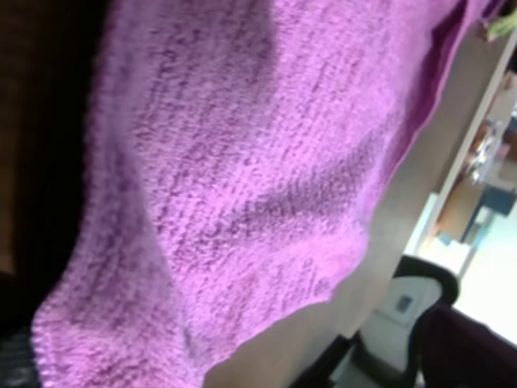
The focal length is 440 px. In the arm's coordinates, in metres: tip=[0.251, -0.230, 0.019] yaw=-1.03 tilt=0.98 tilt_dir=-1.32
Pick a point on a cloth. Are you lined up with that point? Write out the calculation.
Cloth: at (288, 25)
Where the gripper would land if it went straight down: (148, 272)
Gap right in the image ≈ 0.069 m
Gap up in the image ≈ 0.038 m
Image right, in the arm's axes = (cos(yaw), sin(yaw)) = (cos(-1.03), sin(-1.03)) = (0.515, -0.857)
Image up, in the arm's axes = (-sin(yaw), cos(yaw)) = (0.857, 0.515)
Move = gap right × image right + gap up × image up = 0.069 × (0.515, -0.857) + 0.038 × (0.857, 0.515) = (0.068, -0.040) m
Goal = tip + move = (0.251, -0.230) + (0.068, -0.040) = (0.319, -0.270) m
Length of the move = √(0.068² + (-0.040)²) = 0.079 m
Lined up (within 0.02 m)? 0.079 ≥ 0.02, so no
